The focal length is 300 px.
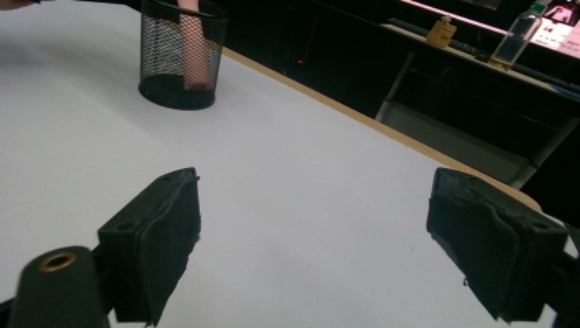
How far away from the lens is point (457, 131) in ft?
5.16

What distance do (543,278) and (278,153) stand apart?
24.9cm

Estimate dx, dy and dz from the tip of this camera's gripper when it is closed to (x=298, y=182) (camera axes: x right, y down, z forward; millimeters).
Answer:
(0, 8, 159)

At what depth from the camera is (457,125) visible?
1569 millimetres

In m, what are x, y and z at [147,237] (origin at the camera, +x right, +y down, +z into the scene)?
(-0.030, 0.015, 0.062)

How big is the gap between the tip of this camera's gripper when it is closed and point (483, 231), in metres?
0.06

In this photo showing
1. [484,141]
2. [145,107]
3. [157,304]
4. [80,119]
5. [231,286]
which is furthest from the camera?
[484,141]

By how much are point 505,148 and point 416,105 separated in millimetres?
482

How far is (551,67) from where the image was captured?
4.255 ft

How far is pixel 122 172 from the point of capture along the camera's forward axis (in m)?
0.22

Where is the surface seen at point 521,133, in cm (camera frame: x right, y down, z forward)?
(113.9, -15.5, 143.8)

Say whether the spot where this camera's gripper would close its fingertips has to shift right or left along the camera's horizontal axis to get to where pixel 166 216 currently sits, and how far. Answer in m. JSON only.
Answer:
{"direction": "left", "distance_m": 0.038}

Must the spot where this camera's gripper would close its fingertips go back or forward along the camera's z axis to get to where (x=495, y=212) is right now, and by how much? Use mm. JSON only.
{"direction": "back", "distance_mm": 42}

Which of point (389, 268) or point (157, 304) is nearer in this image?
point (157, 304)

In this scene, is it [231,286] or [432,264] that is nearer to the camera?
[231,286]

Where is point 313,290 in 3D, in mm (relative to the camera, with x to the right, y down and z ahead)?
(16, 78, 183)

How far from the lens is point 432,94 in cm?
158.0

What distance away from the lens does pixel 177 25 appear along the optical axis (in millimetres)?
271

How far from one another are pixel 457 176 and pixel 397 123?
68.27 inches

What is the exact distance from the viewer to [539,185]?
1789mm

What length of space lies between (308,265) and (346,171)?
0.14 metres

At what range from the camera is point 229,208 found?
0.22m

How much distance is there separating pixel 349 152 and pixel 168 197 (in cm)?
29.5

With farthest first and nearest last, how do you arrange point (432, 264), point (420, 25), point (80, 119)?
1. point (420, 25)
2. point (80, 119)
3. point (432, 264)

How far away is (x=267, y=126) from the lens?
0.34 metres

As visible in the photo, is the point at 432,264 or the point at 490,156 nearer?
the point at 432,264

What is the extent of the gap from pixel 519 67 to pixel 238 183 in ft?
4.95
